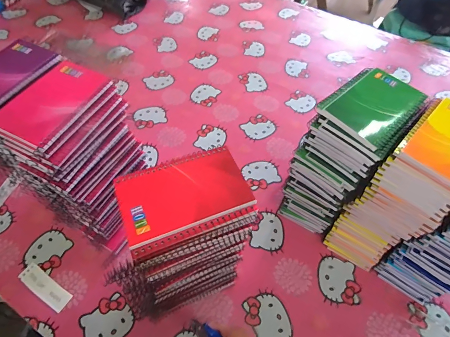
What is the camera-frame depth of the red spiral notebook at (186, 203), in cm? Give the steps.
Edge pixels: (122, 222), (246, 180)
Real span parallel to the image plane ≈ 13.6 cm
Span in the image = √((246 - 122)² + (222 - 180)²) = 131 px
Focal length ≈ 300 px
Depth = focal length · real span / span in the image = 300 · 13.6 / 131 = 31.1 cm
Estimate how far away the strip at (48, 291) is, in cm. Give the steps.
Edge pixels: (23, 269), (66, 305)
Real span parallel to the image plane ≈ 9.7 cm
Span in the image = √((66 - 23)² + (305 - 269)²) = 56 px
Depth = focal length · real span / span in the image = 300 · 9.7 / 56 = 52.0 cm
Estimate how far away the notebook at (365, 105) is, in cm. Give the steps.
Edge pixels: (336, 89), (396, 132)
Real span parallel to the image plane ≈ 9.9 cm
Span in the image = √((396 - 336)² + (132 - 89)²) = 74 px
Depth = focal length · real span / span in the image = 300 · 9.9 / 74 = 40.1 cm
